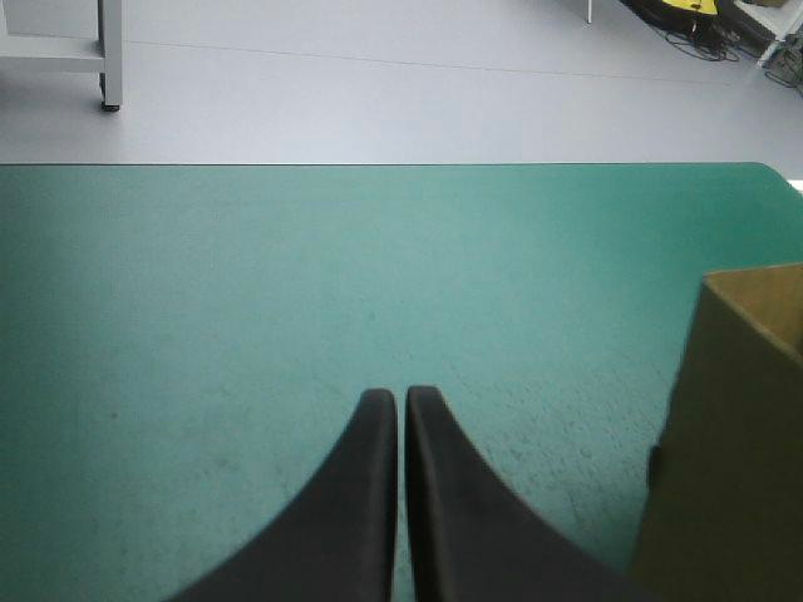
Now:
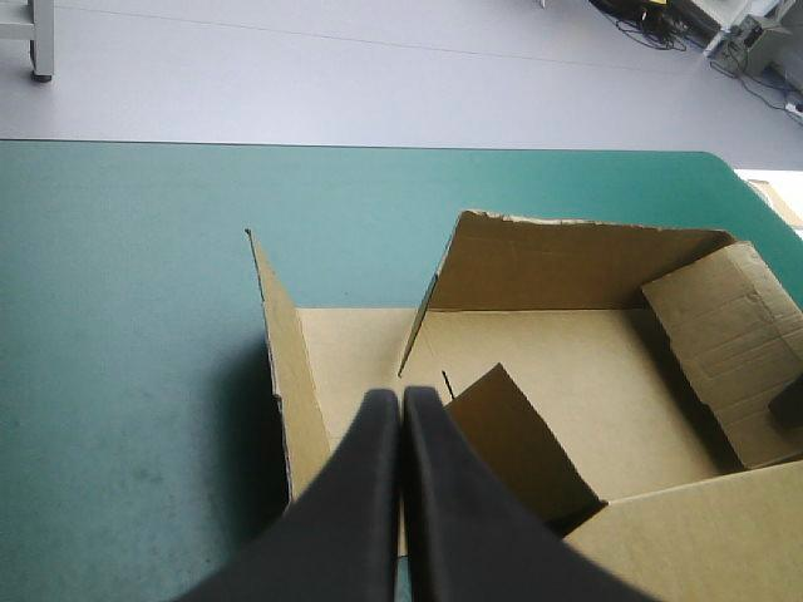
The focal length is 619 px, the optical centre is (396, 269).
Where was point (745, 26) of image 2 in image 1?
[800, 35]
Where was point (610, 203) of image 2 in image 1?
[659, 215]
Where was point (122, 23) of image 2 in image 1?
[183, 54]
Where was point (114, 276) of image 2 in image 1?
[194, 285]
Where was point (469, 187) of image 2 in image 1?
[518, 201]
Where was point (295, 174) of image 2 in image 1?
[353, 191]
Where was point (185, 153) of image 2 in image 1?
[253, 174]
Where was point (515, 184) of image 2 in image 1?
[563, 198]
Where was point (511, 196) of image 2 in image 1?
[559, 209]
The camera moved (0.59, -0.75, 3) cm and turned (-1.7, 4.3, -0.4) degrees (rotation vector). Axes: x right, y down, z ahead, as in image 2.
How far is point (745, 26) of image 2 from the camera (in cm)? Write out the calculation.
Match in image 1: (800, 35)
Lens distortion: small
Without the rotation = (800, 35) rotated by (1.7, -4.3, 0.4) degrees = (742, 27)
Disparity in x = 742 - 745 = -3 px, too small to triangulate
Estimated depth ~ 472.8 cm
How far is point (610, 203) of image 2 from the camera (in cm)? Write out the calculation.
Match in image 1: (659, 215)
Lens distortion: small
Without the rotation = (659, 215) rotated by (1.7, -4.3, 0.4) degrees = (607, 200)
Disparity in x = 607 - 610 = -3 px, too small to triangulate
Estimated depth ~ 78.0 cm
